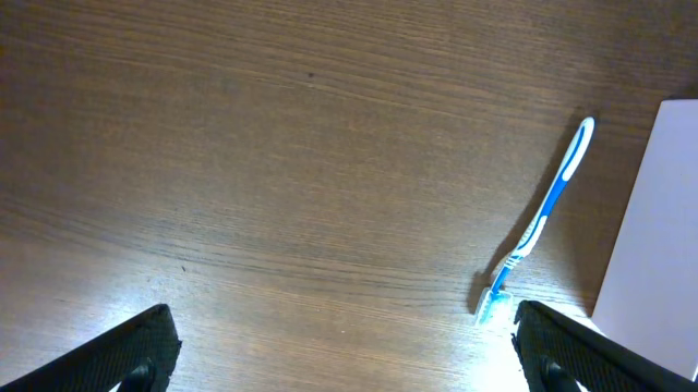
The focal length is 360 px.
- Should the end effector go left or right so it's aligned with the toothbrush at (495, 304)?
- Right
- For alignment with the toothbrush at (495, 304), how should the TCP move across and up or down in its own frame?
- 0.126 m to the right, 0.146 m down
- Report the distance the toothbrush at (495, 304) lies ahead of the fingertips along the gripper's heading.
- 0.163 m
